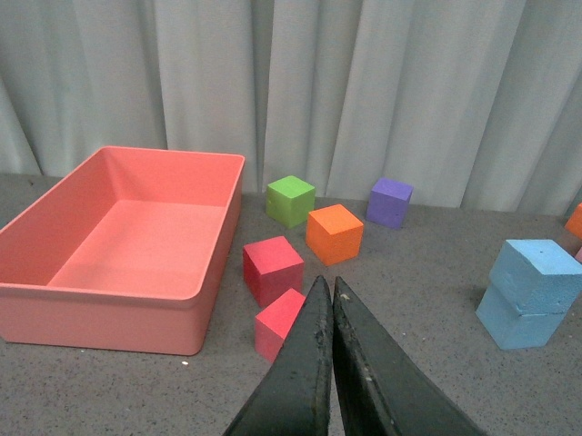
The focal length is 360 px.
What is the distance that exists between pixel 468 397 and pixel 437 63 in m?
0.478

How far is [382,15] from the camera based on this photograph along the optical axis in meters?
0.529

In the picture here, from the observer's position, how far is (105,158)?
611mm

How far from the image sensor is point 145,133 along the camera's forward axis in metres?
0.678

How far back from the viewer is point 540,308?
392mm

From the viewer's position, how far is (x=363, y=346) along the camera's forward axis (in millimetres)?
72

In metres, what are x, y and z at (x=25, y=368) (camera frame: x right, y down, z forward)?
(-0.279, 0.153, 0.378)

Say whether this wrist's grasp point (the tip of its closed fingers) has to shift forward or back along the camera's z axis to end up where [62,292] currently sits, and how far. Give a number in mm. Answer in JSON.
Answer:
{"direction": "forward", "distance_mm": 235}

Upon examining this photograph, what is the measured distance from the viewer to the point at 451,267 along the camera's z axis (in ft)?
1.830

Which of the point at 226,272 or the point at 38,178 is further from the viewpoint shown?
the point at 38,178

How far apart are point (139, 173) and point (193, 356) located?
367 millimetres

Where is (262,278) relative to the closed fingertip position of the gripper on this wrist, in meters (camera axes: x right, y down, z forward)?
(-0.044, 0.047, 0.333)

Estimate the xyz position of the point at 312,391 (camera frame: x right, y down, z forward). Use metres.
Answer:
(0.004, 0.028, 0.061)

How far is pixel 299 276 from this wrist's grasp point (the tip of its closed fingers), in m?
0.366

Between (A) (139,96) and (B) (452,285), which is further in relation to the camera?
(A) (139,96)

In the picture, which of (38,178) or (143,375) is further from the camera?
(38,178)

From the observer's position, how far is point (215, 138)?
665 mm

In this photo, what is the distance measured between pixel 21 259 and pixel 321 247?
383 mm

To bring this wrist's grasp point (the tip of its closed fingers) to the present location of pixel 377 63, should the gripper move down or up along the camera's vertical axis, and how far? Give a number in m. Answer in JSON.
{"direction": "up", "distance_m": 0.269}

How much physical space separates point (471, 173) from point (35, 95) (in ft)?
2.689

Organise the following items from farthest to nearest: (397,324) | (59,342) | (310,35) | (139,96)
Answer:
(139,96) → (310,35) → (397,324) → (59,342)

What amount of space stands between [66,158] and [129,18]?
31.1cm

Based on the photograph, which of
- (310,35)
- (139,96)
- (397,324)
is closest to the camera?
(397,324)

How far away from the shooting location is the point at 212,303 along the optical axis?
17.17 inches

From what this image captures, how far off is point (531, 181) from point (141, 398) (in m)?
0.737

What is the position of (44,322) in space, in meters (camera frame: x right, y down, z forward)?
(-0.253, 0.101, 0.369)

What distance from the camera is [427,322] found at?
462 millimetres
